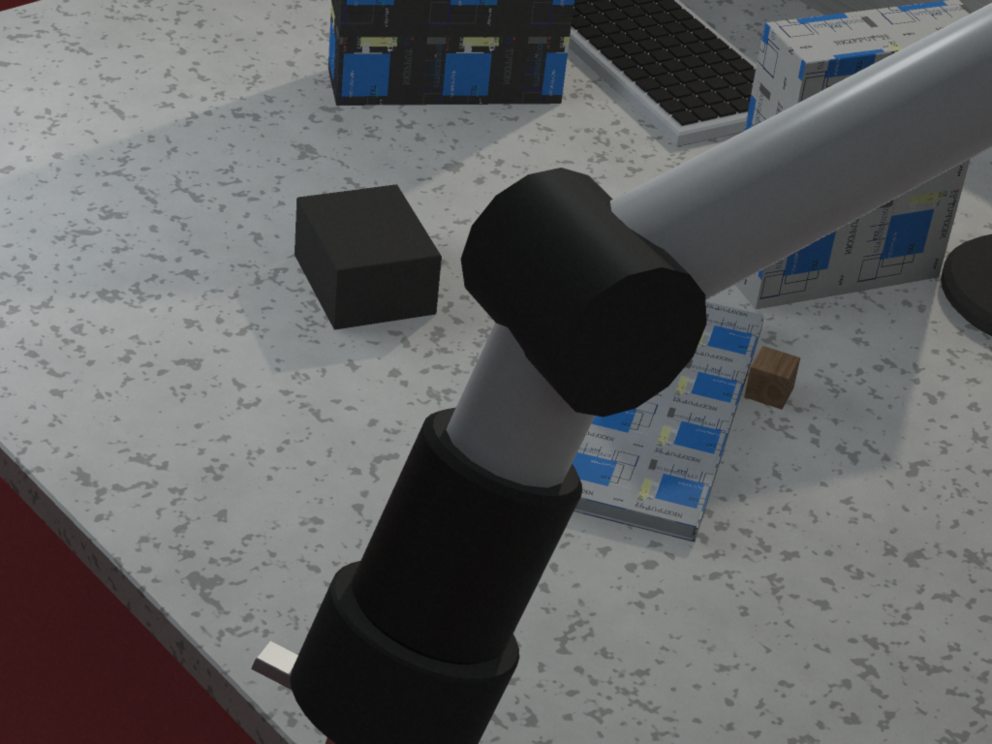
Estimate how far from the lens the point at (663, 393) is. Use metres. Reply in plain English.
1.46 m from the camera.
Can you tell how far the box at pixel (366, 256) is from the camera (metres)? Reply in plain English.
1.49 m.
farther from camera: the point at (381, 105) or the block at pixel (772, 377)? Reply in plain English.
It would be the point at (381, 105).
